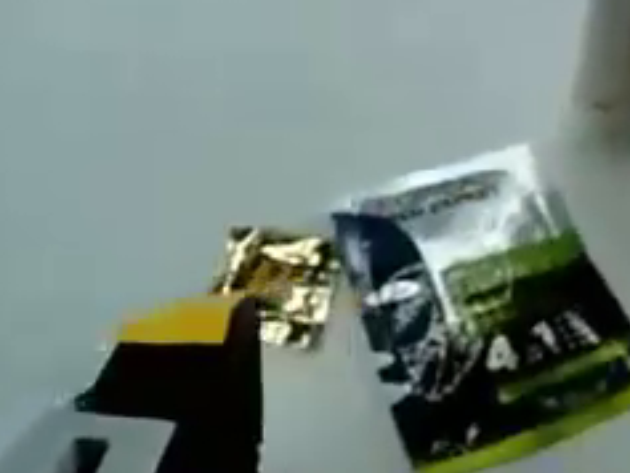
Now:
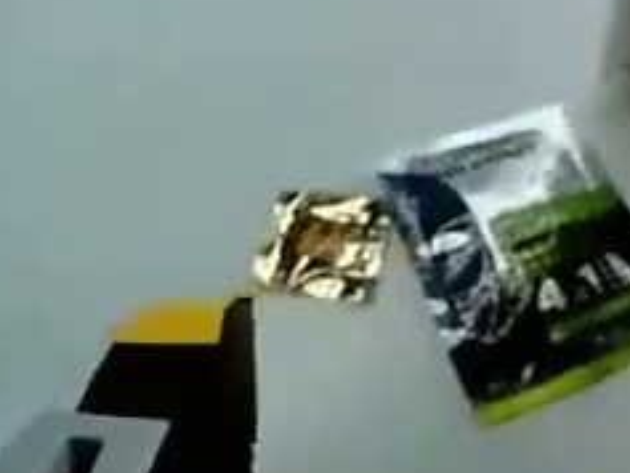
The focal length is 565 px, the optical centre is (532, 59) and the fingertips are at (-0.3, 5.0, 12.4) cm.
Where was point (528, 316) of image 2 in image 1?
[476, 374]
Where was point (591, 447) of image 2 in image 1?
out of view
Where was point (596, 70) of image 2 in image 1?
[567, 107]
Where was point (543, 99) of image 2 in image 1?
[511, 137]
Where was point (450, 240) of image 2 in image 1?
[400, 289]
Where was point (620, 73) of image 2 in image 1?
[592, 112]
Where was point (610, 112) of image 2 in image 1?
[581, 153]
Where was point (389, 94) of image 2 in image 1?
[360, 121]
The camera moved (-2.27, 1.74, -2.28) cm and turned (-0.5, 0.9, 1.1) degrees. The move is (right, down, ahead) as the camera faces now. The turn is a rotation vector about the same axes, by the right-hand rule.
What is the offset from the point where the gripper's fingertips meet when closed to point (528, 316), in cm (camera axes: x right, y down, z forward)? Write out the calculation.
In image 1: (476, 374)
Lens distortion: too large to triangulate
Depth ≈ 24.0 cm
Right of the camera ≈ -0.2 cm
Down from the camera ≈ 11.7 cm
Offset = (right, down, depth) - fingertips = (-0.2, 11.7, 24.0) - (-0.3, 5.0, 12.4) = (0.1, 6.7, 11.6) cm
Between the fingers? no
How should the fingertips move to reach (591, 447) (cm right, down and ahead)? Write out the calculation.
In image 1: out of view, so can't triangulate
Depth ≈ 19.4 cm
Right of the camera ≈ 2.4 cm
Down from the camera ≈ 16.2 cm
Offset = (right, down, depth) - fingertips = (2.4, 16.2, 19.4) - (-0.3, 5.0, 12.4) = (2.7, 11.2, 7.0) cm
Between the fingers? no
